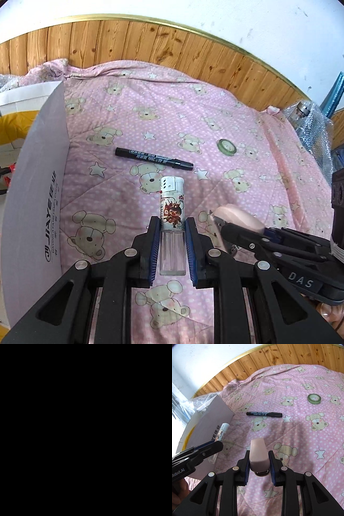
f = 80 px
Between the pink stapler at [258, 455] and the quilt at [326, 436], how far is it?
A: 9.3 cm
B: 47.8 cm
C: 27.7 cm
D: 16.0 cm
D: 16.0 cm

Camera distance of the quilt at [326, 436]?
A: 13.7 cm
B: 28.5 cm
A: 13.7 cm

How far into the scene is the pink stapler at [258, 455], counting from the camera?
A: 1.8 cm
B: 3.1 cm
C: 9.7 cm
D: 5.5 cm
C: 9.7 cm

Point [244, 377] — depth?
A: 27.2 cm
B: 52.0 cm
B: 52.0 cm

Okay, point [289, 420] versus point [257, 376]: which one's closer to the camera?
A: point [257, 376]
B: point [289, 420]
B: point [289, 420]

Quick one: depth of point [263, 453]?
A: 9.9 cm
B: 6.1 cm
A: 9.9 cm

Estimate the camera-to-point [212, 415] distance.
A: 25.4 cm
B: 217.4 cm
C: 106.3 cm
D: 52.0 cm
A: 25.4 cm

